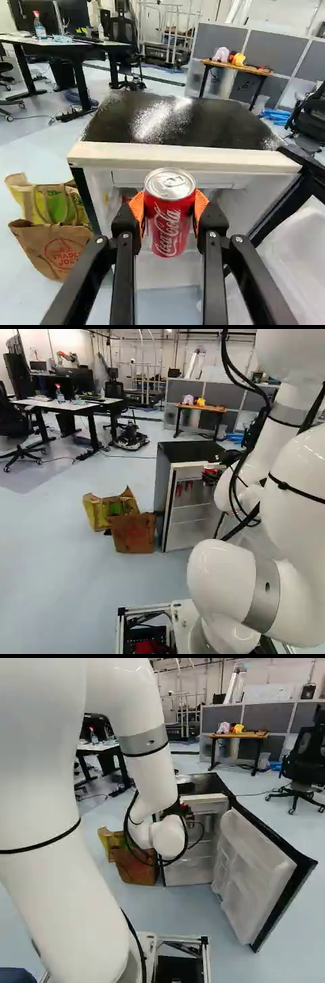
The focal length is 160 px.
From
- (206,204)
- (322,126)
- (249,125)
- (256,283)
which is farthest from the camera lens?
(322,126)

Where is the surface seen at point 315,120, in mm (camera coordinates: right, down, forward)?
(1438, -393, 1471)

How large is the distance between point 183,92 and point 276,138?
345.1 cm

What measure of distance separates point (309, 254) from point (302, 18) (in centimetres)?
858.5

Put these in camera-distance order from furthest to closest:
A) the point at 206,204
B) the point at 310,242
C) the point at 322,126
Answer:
the point at 322,126 > the point at 310,242 > the point at 206,204

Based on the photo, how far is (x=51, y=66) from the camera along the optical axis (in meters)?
2.814

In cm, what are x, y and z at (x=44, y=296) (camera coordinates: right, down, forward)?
(-54.3, 61.4, 71.4)

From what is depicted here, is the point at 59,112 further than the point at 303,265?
Yes

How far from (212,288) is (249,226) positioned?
43.7cm

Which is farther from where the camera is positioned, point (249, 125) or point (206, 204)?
point (249, 125)

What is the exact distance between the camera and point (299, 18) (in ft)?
17.788

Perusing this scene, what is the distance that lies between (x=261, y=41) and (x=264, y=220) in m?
3.085

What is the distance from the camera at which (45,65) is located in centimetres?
414.7

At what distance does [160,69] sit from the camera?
5.109 meters

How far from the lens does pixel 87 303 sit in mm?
95

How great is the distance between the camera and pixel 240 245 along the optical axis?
0.111 meters

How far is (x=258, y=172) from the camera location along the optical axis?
304 millimetres

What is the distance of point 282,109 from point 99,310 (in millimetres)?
3603

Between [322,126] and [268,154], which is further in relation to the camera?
[322,126]

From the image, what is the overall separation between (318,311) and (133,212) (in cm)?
38.7

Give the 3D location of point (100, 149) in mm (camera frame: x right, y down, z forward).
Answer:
(-109, -23, 288)

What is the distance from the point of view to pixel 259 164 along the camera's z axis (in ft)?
0.980

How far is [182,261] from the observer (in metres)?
0.832
